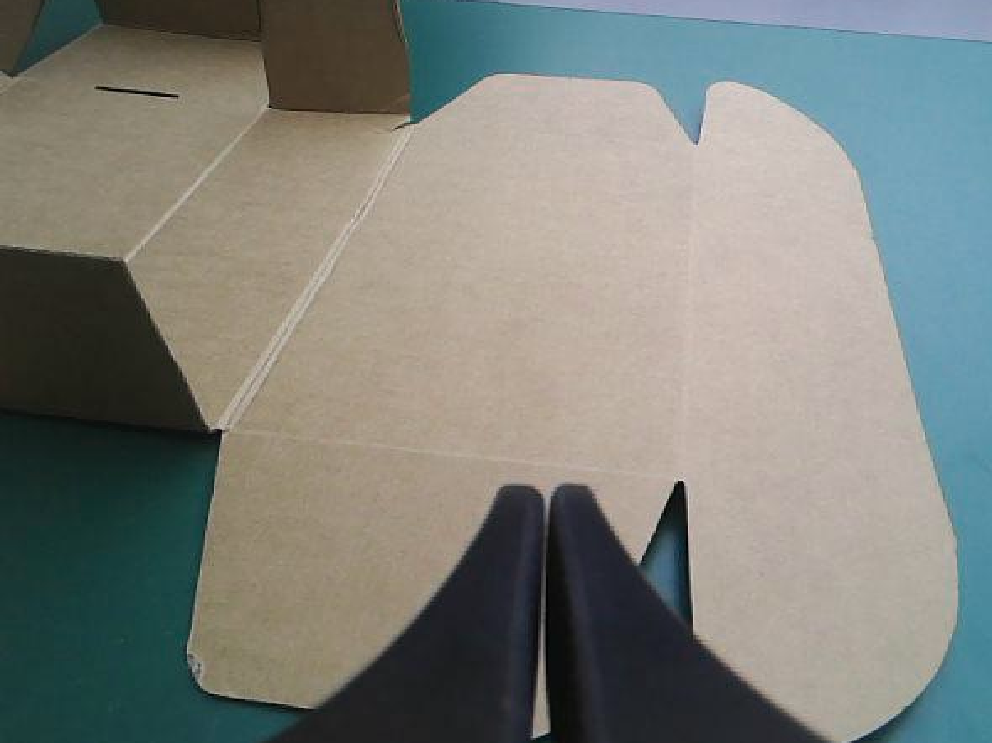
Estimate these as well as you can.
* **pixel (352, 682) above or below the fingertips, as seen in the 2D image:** below
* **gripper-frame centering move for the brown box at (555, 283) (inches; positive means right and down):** (+0.3, +2.2)
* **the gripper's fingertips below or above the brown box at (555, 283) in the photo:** below
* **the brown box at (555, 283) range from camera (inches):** 16.5
